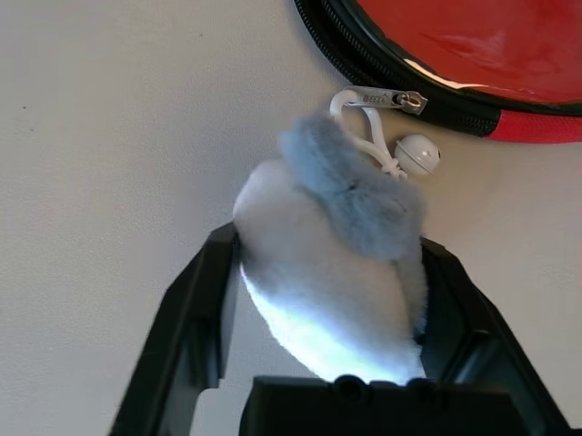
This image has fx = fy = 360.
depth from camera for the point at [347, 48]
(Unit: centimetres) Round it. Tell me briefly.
17 centimeters.

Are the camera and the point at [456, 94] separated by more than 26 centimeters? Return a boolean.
false

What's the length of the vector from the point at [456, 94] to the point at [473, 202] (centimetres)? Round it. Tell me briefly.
approx 5 centimeters

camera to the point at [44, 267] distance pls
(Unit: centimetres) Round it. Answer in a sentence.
Its depth is about 18 centimeters.

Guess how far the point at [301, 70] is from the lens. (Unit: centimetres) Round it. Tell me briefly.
Looks like 18 centimeters.

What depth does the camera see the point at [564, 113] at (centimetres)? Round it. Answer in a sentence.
I'd estimate 16 centimeters.

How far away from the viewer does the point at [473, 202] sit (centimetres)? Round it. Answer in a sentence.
It's roughly 18 centimeters from the lens.

